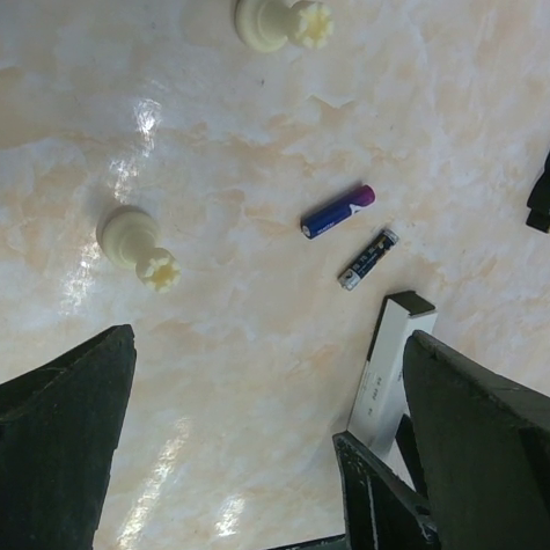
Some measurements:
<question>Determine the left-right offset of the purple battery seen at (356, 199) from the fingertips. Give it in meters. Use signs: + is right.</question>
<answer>0.048</answer>
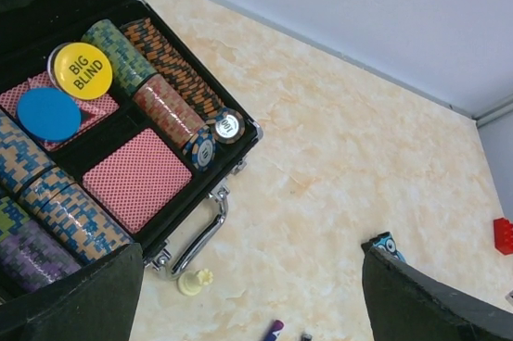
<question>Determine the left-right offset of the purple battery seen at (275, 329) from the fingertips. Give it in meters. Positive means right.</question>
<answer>0.028</answer>
